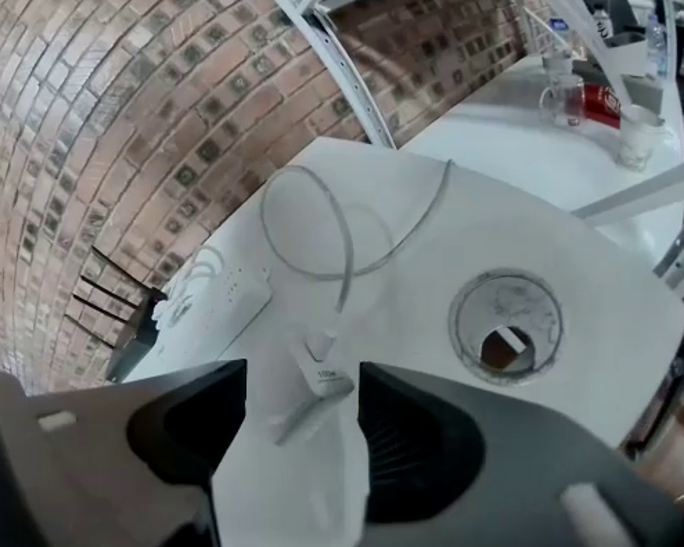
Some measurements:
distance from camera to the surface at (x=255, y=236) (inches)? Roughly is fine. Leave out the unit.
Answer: 13
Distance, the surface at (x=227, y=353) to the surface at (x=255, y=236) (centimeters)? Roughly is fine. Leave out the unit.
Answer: 20
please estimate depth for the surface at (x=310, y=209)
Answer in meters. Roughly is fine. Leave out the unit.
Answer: 0.27
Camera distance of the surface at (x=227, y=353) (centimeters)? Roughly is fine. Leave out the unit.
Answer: 19
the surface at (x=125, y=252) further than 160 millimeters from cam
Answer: yes
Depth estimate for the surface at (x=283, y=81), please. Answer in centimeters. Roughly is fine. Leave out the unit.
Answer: 34
